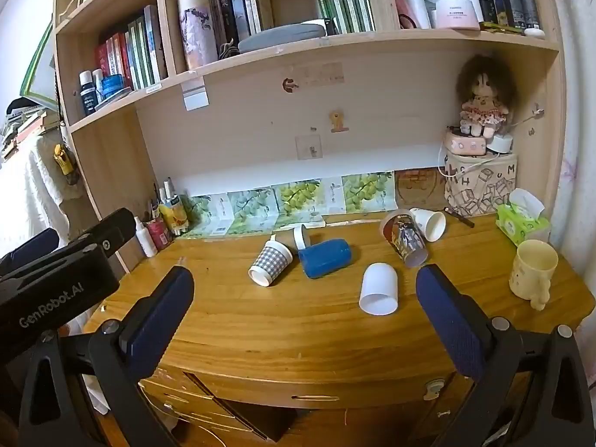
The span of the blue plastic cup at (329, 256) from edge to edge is 67 millimeters.
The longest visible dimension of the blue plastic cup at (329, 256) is 105 millimeters.
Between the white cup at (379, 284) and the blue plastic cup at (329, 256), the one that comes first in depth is the white cup.
